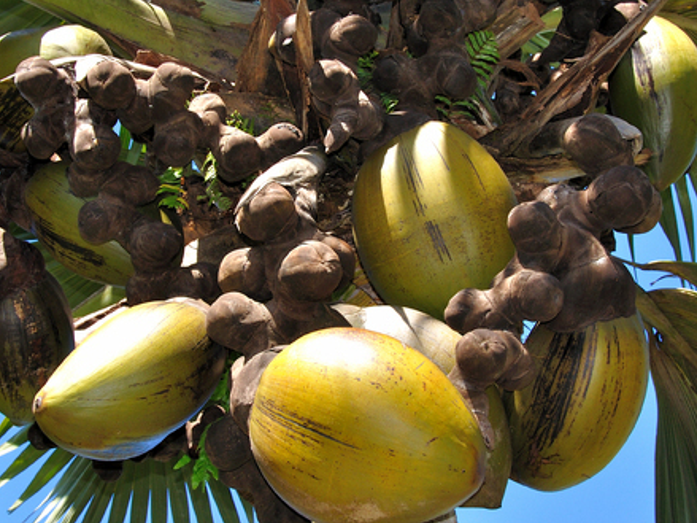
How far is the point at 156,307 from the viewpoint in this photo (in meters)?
1.63

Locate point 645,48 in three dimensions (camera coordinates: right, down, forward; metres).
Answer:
(0.66, -0.47, 2.02)

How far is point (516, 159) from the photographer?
6.73 ft

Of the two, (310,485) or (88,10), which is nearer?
(310,485)

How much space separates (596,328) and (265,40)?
971mm

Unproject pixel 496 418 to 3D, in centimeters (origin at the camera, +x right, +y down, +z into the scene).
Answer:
(25, 27, 156)

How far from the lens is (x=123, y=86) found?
1.69 m

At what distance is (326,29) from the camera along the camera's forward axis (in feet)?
6.23

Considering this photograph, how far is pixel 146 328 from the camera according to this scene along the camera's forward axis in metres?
1.58

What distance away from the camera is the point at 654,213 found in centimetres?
159

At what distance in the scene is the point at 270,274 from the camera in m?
1.57

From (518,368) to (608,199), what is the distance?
13.1 inches

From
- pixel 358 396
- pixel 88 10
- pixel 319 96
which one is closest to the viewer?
pixel 358 396

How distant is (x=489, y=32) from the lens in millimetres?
2190

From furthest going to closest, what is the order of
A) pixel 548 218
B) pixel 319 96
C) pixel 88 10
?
pixel 88 10 → pixel 319 96 → pixel 548 218

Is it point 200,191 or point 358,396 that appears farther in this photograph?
point 200,191

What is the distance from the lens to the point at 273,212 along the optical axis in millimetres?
1526

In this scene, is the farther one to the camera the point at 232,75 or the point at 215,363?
the point at 232,75

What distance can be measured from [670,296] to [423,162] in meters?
1.09

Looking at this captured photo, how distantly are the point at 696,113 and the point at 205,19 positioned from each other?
1.21 meters

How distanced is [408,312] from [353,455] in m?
0.40

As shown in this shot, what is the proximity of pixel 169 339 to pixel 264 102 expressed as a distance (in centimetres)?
74

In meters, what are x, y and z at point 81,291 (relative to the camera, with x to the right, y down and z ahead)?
(-1.04, 0.12, 3.58)
